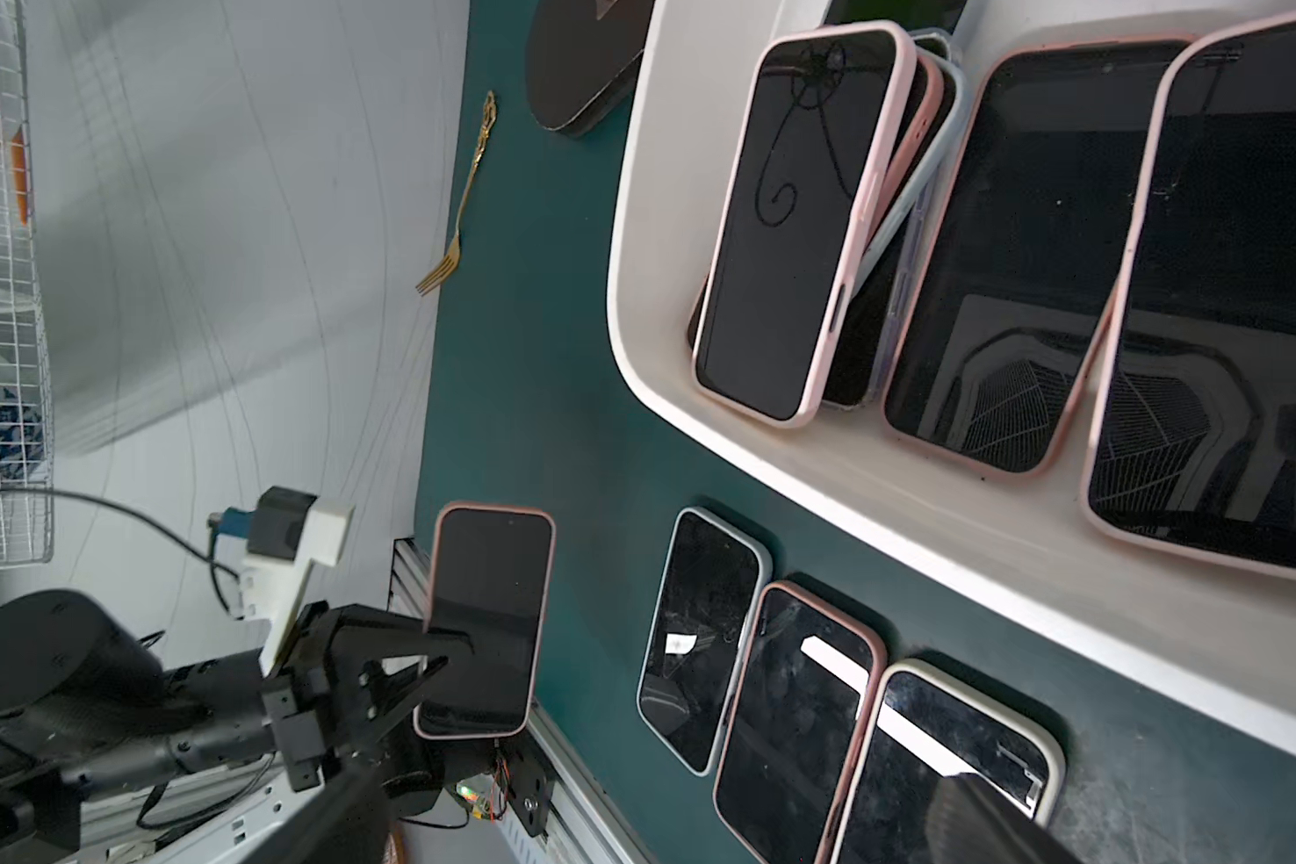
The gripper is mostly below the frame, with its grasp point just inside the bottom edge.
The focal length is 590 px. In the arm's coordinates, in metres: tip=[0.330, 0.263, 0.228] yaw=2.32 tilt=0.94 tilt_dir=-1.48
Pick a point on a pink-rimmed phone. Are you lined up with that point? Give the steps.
Pink-rimmed phone: at (834, 75)
Spot straight below the gripper: (1037, 634)
Offset right in the picture ≈ -0.048 m
Offset up in the picture ≈ 0.214 m
Picture right, in the arm's axes = (cos(yaw), sin(yaw)) = (cos(2.32), sin(2.32)) = (-0.681, 0.732)
Picture up, in the arm's axes = (-sin(yaw), cos(yaw)) = (-0.732, -0.681)
Move = offset right × picture right + offset up × picture up = -0.048 × (-0.681, 0.732) + 0.214 × (-0.732, -0.681) = (-0.124, -0.181) m
New position = tip + move = (0.330, 0.263) + (-0.124, -0.181) = (0.206, 0.082) m
Distance to move = √((-0.124)² + (-0.181)²) = 0.219 m
Lined up (within 0.02 m)? 0.219 ≥ 0.02, so no
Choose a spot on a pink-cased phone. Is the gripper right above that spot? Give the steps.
Pink-cased phone: at (899, 86)
Spot straight below the gripper: (1037, 634)
Offset right in the picture ≈ -0.022 m
Offset up in the picture ≈ 0.198 m
Picture right, in the arm's axes = (cos(yaw), sin(yaw)) = (cos(2.32), sin(2.32)) = (-0.681, 0.732)
Picture up, in the arm's axes = (-sin(yaw), cos(yaw)) = (-0.732, -0.681)
Move = offset right × picture right + offset up × picture up = -0.022 × (-0.681, 0.732) + 0.198 × (-0.732, -0.681) = (-0.130, -0.151) m
New position = tip + move = (0.330, 0.263) + (-0.130, -0.151) = (0.200, 0.112) m
Distance to move = √((-0.130)² + (-0.151)²) = 0.199 m
Lined up (within 0.02 m)? 0.199 ≥ 0.02, so no
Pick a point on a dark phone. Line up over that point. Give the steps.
Dark phone: at (1022, 265)
Spot straight below the gripper: (1037, 634)
Offset right in the picture ≈ 0.003 m
Offset up in the picture ≈ 0.140 m
Picture right, in the arm's axes = (cos(yaw), sin(yaw)) = (cos(2.32), sin(2.32)) = (-0.681, 0.732)
Picture up, in the arm's axes = (-sin(yaw), cos(yaw)) = (-0.732, -0.681)
Move = offset right × picture right + offset up × picture up = 0.003 × (-0.681, 0.732) + 0.140 × (-0.732, -0.681) = (-0.105, -0.093) m
New position = tip + move = (0.330, 0.263) + (-0.105, -0.093) = (0.225, 0.170) m
Distance to move = √((-0.105)² + (-0.093)²) = 0.140 m
Lined up before the move (within 0.02 m)? 0.140 ≥ 0.02, so no
